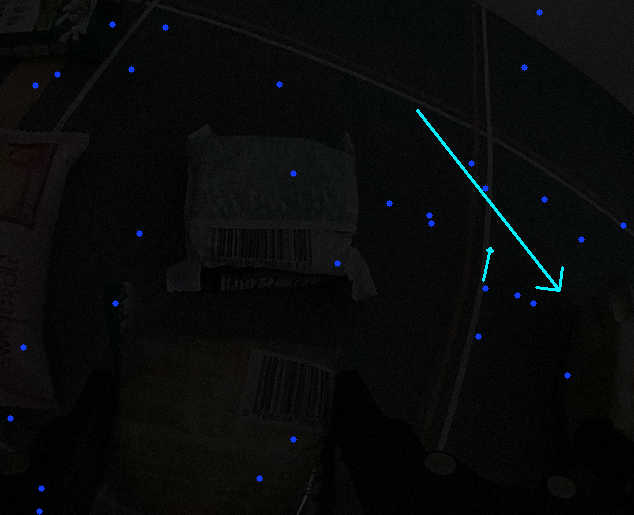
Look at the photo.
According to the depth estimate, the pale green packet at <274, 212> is fifteen centimetres from the camera.
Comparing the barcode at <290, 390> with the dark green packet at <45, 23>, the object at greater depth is the dark green packet.
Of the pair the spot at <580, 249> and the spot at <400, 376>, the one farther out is the spot at <580, 249>.
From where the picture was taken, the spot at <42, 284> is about twelve centimetres away.
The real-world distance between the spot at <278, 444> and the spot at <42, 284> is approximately nine centimetres.
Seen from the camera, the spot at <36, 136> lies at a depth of fourteen centimetres.
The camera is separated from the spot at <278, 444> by nine centimetres.
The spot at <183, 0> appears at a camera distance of twenty-one centimetres.
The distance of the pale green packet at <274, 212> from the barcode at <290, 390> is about seven centimetres.
